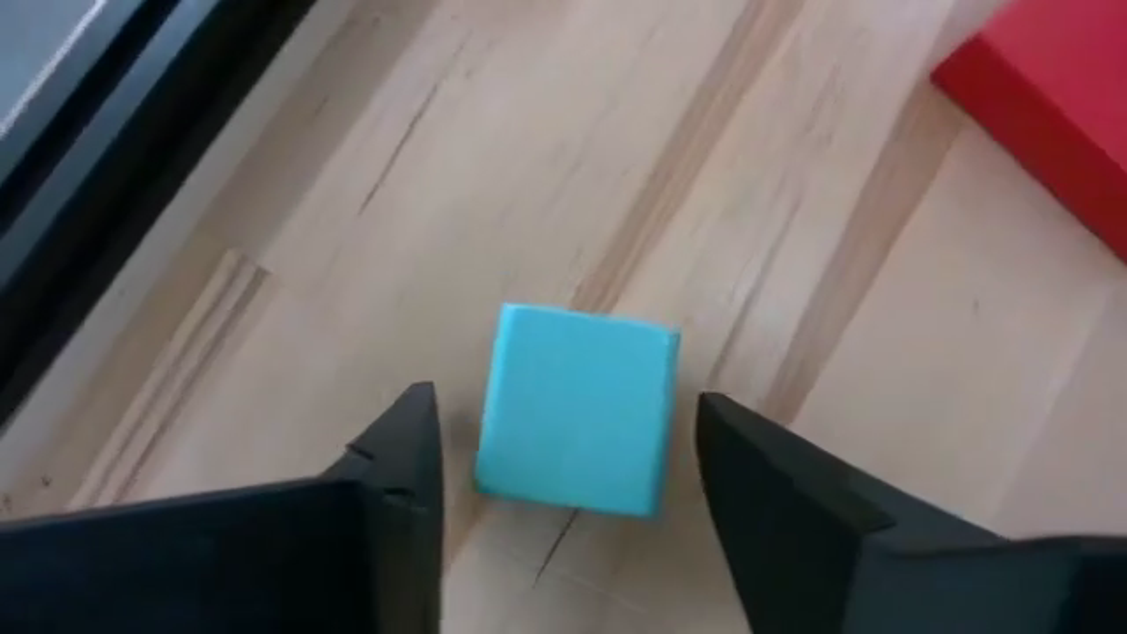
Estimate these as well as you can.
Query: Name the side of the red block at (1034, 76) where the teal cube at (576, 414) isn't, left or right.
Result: right
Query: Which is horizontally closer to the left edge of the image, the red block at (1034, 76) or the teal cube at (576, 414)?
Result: the teal cube
